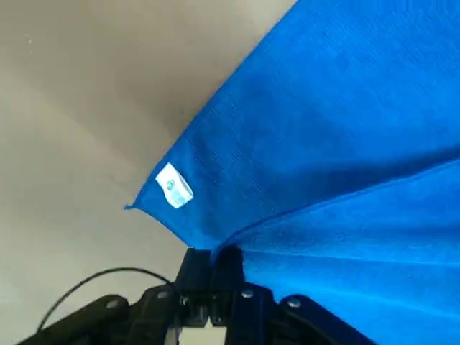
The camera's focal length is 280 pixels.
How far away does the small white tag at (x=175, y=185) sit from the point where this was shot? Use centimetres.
23.8 centimetres
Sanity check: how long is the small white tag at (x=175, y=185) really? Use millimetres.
35 millimetres
